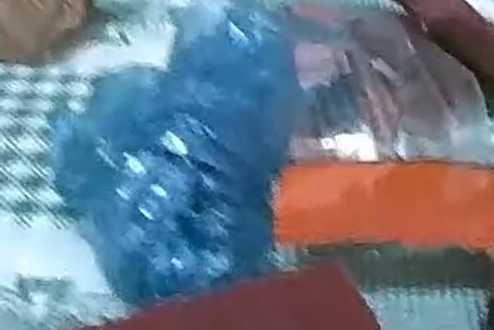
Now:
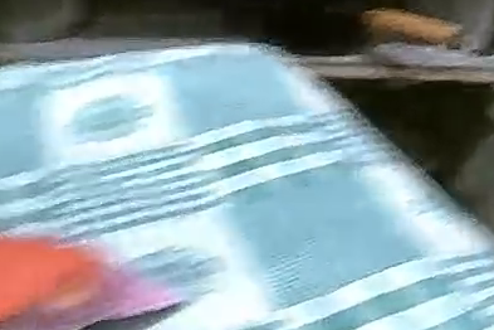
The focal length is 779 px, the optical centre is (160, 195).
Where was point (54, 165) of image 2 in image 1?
out of view
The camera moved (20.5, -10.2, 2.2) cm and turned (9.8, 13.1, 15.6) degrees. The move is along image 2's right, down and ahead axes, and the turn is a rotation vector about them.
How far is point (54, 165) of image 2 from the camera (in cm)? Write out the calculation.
Same point in image 1: out of view, so can't triangulate
Estimated depth ≈ 42.5 cm
